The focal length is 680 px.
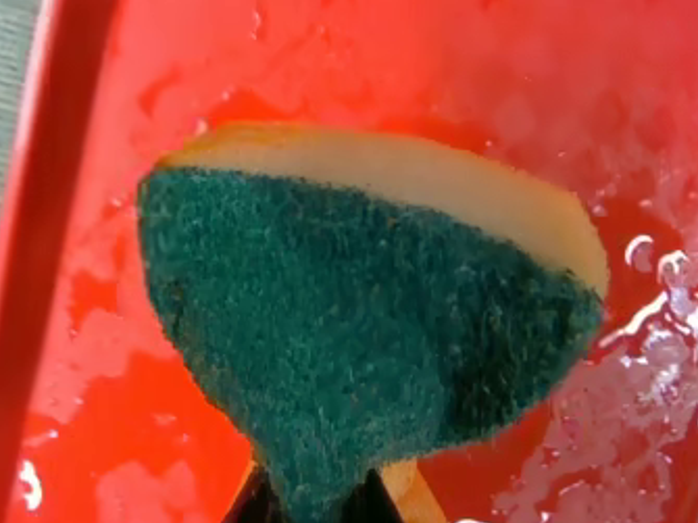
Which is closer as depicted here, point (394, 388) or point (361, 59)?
point (394, 388)

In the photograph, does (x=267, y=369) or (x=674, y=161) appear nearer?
(x=267, y=369)

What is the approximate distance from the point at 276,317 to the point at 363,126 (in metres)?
0.117

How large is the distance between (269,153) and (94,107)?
10.7 centimetres

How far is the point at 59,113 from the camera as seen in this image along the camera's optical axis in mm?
164

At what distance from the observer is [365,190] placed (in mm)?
79

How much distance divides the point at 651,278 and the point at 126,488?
0.558 ft

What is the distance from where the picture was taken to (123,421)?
0.627 feet

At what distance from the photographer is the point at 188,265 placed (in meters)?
0.082

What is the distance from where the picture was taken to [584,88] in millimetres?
195

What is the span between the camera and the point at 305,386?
77 mm

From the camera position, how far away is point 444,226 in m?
0.078

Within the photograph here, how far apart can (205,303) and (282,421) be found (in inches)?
0.67

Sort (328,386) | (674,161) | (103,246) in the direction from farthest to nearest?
(674,161), (103,246), (328,386)

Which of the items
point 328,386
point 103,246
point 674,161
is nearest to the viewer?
point 328,386

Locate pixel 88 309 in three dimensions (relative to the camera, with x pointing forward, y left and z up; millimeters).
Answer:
(183, 72, -13)

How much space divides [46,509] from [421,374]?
161mm

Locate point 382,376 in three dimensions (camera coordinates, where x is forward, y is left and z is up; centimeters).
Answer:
(7.7, -0.4, -1.3)

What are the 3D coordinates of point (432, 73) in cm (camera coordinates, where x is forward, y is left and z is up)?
(18.6, -2.3, 5.1)

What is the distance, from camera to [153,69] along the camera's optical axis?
173 mm

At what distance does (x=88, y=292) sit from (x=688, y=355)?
184 millimetres

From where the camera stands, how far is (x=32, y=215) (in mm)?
167
